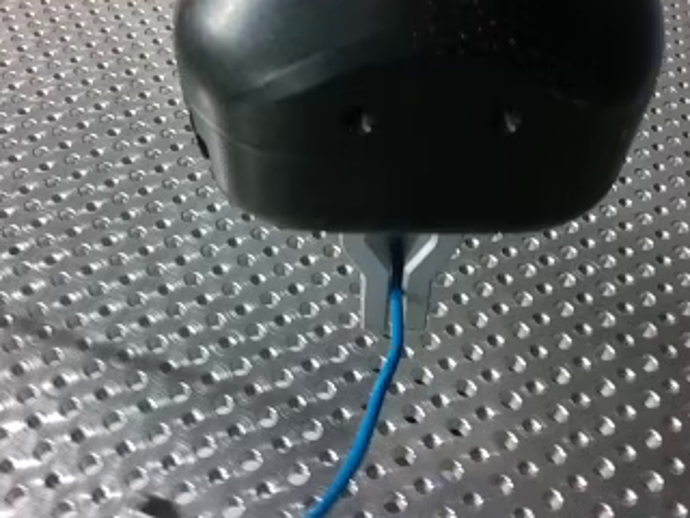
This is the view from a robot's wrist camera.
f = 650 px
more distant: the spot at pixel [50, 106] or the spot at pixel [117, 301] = spot at pixel [50, 106]
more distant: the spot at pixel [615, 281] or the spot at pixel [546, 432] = spot at pixel [615, 281]
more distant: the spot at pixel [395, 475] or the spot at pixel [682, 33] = spot at pixel [682, 33]
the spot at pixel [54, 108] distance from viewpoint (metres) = 0.409
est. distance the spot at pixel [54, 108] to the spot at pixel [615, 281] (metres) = 0.344
